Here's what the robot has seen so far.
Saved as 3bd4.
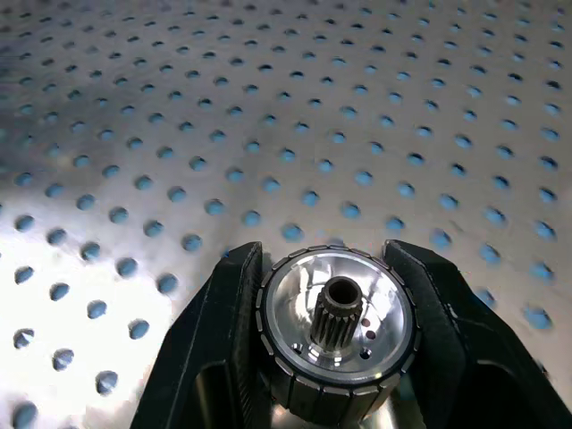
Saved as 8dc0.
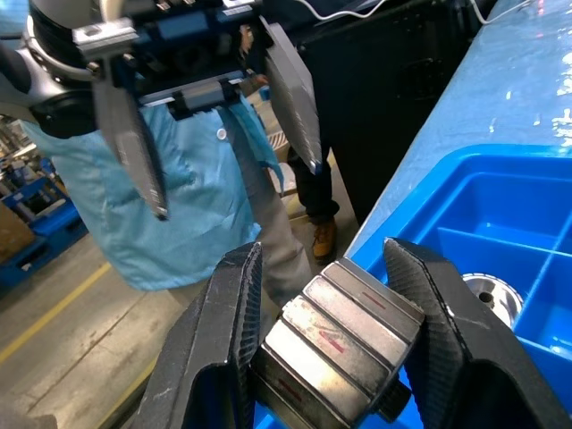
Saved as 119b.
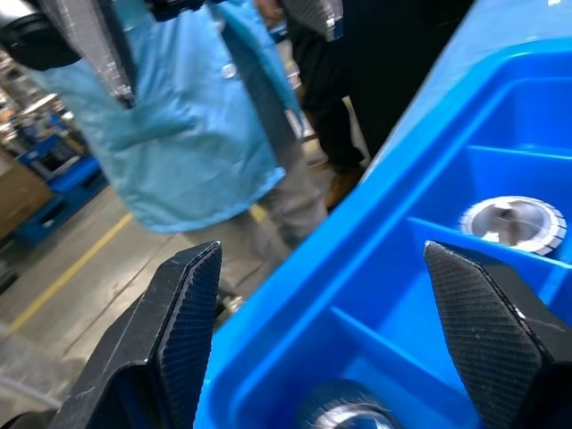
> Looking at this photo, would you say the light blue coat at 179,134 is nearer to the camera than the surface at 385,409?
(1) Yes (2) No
2
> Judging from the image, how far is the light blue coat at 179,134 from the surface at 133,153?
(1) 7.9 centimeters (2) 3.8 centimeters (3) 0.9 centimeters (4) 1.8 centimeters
1
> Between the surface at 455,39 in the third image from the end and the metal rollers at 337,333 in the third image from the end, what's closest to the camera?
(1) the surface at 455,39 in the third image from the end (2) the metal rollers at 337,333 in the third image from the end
2
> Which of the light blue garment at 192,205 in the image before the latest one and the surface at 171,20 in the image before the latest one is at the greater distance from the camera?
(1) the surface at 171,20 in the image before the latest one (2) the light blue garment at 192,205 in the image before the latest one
2
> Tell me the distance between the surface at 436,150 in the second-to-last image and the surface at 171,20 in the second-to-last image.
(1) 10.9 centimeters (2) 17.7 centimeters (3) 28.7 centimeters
3
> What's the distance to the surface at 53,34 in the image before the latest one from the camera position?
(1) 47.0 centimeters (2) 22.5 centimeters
2
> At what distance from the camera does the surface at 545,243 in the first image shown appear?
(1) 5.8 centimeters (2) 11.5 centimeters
2
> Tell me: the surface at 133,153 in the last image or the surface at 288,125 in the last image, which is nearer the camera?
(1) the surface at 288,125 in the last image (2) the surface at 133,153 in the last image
2
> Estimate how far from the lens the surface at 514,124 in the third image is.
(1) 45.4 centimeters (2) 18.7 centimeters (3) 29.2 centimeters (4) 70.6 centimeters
2
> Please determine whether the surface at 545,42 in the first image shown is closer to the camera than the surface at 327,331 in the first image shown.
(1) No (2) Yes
1
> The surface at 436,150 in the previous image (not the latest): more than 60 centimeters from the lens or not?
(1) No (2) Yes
1
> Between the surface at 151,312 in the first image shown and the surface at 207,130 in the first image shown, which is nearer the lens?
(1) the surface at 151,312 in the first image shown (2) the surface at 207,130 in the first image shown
1
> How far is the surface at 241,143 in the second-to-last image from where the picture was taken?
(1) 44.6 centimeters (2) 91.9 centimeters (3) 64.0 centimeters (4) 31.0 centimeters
3
